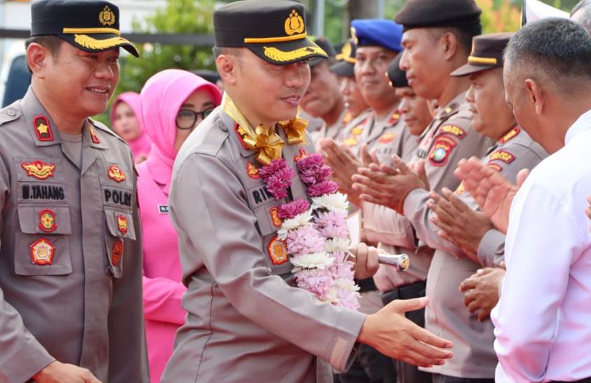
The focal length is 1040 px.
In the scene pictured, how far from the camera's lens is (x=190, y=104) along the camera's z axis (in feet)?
18.7

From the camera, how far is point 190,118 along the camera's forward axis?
18.6 feet

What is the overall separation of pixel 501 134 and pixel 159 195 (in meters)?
1.74

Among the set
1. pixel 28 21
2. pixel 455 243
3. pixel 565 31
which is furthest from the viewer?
pixel 28 21

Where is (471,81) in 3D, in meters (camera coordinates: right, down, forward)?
(0.91, -0.57, 5.37)

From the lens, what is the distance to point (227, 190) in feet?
12.1

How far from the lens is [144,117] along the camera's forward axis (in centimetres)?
574

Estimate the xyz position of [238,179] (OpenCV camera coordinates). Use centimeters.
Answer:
(-21, -4, 377)

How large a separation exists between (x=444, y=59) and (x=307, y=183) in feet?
7.21

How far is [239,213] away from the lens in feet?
12.0

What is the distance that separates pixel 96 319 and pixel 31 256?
0.36m

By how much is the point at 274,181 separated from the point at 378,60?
3.75 m

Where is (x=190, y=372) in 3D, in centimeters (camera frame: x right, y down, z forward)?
(-38, 65, 372)

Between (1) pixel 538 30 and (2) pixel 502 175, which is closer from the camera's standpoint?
(1) pixel 538 30

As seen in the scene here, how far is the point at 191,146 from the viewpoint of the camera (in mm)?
3815

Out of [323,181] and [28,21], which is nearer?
[323,181]

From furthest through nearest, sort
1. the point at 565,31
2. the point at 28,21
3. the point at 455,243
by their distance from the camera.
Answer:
1. the point at 28,21
2. the point at 455,243
3. the point at 565,31

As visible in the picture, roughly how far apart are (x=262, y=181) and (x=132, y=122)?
577cm

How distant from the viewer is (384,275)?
5895 mm

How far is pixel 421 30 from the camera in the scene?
6.04 metres

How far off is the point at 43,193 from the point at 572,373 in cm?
200

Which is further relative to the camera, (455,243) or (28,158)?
(455,243)

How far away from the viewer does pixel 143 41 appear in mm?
10979
